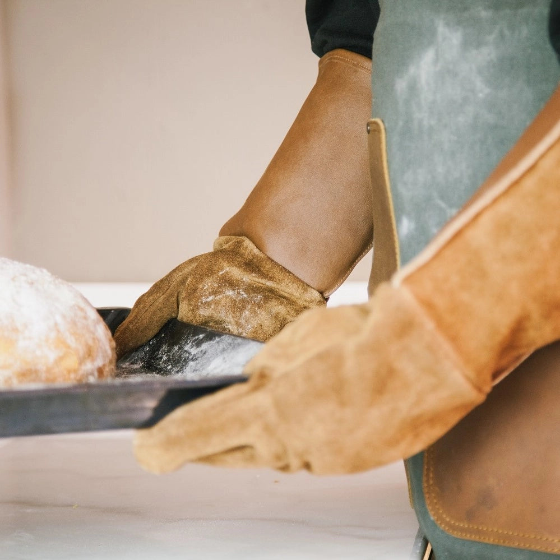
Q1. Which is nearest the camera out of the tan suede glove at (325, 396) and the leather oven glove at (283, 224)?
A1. The tan suede glove.

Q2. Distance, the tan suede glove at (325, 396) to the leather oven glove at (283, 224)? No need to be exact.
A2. 49cm.

